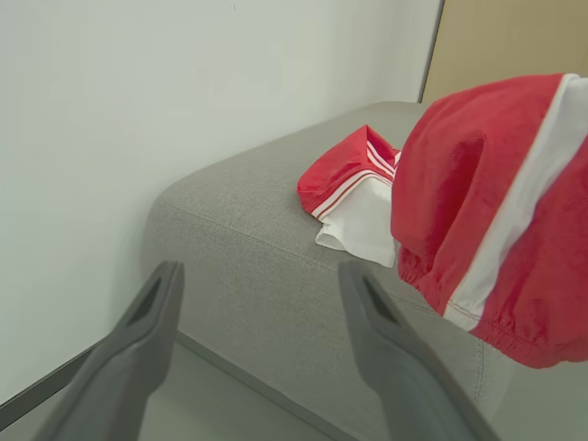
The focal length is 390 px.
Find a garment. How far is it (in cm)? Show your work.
Position in the image: (509, 180)
Endpoints: (485, 341), (524, 77)
Size in pixels = √((524 - 485)² + (341 - 77)²) = 267 px
Actual size ≈ 17.5 cm
Depth = focal length · actual size / size in pixels = 390 · 17.5 / 267 = 25.6 cm
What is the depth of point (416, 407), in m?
0.07
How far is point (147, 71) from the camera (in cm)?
60.3
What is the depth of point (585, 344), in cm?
22.4
